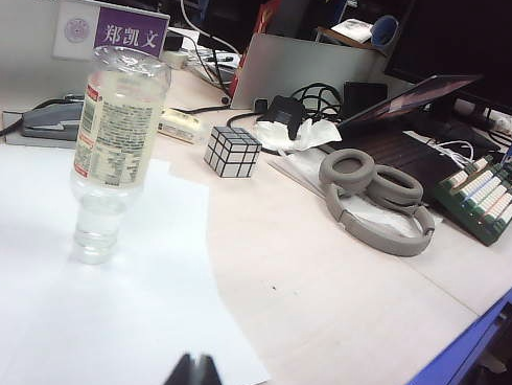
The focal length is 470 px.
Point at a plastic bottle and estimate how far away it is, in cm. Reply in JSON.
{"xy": [112, 154], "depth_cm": 38.9}
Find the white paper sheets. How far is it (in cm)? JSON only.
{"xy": [26, 277], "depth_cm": 41.5}
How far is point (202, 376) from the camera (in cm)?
38.1
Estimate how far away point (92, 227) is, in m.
0.436
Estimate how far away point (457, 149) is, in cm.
124.2
